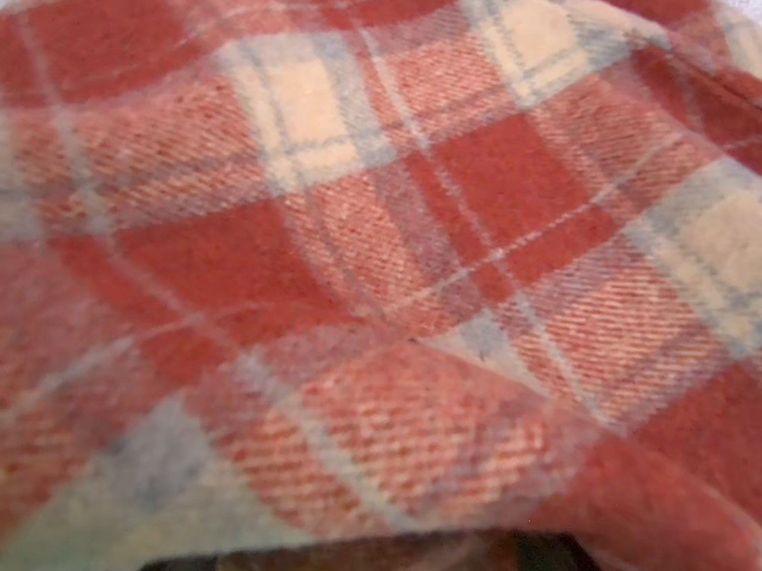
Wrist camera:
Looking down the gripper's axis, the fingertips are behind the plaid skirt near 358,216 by 0.057 m.
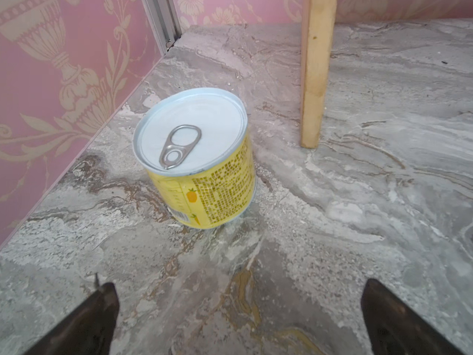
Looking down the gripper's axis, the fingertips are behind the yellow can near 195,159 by 0.063 m.
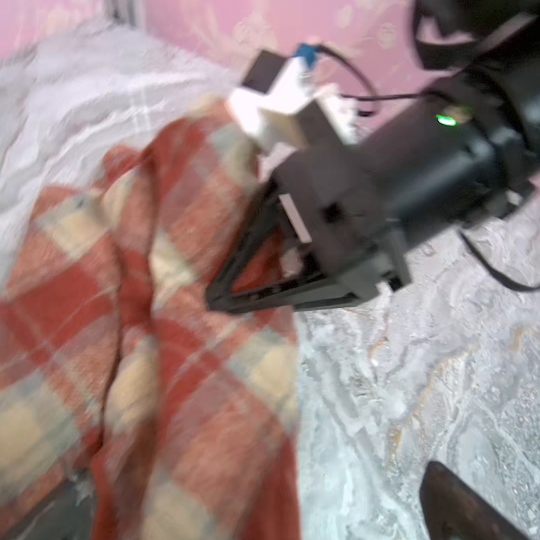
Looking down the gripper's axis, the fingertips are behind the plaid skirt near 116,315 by 0.130 m.
